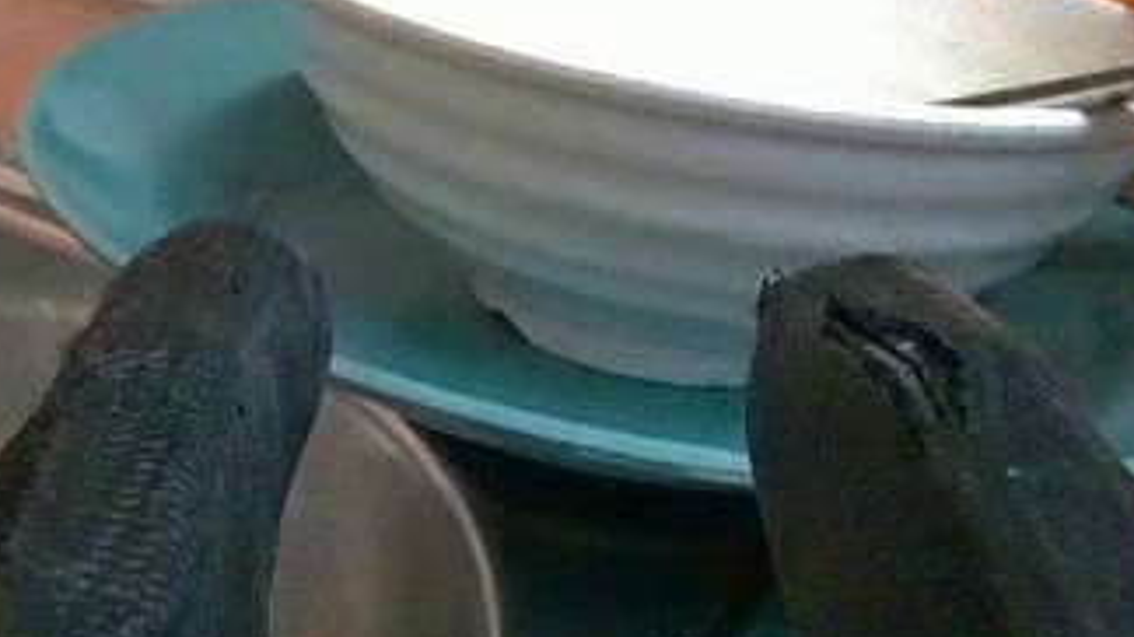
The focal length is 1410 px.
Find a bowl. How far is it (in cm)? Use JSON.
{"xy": [652, 103], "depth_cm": 17.6}
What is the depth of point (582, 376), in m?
0.224
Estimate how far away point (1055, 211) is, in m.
0.198
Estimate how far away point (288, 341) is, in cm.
9.3
